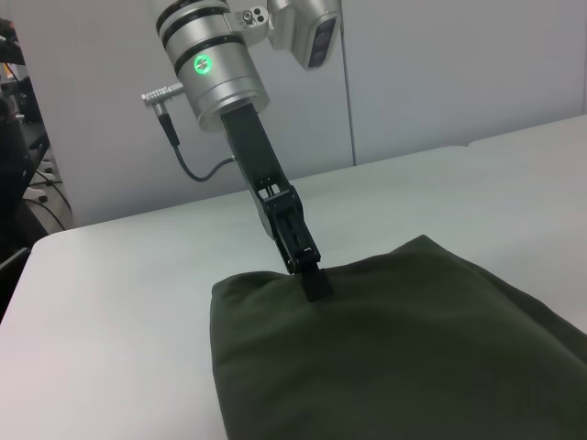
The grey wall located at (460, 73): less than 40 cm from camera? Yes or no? no
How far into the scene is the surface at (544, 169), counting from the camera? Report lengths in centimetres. around 67.1 cm
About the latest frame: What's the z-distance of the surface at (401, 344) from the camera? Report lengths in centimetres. around 37.0 cm
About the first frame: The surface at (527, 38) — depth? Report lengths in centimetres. around 83.1 cm
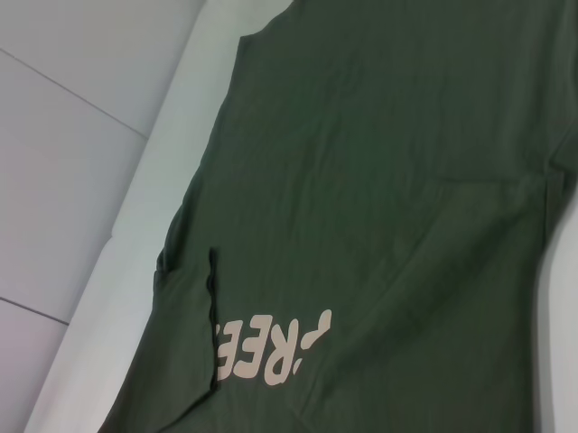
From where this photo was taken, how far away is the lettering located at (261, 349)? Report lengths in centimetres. around 43.7 cm
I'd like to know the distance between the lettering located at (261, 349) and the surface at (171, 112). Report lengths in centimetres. around 70.9 cm
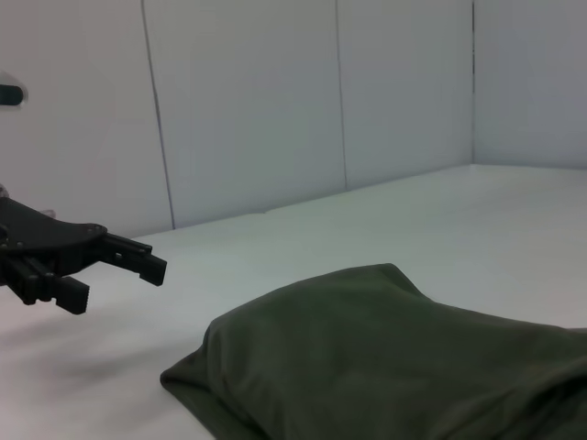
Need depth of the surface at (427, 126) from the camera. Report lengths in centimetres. around 126.8 cm
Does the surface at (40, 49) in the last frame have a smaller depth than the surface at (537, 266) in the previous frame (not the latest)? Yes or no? no
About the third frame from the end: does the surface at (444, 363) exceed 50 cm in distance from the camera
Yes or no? no
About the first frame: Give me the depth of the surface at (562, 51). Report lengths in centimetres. around 85.1 cm
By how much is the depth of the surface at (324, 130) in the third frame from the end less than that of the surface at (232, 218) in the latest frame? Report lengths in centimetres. 17.8 cm
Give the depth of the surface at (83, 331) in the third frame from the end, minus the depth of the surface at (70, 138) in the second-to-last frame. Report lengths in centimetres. -53.2 cm
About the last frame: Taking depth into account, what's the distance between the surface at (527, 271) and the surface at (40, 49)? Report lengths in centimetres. around 71.5 cm
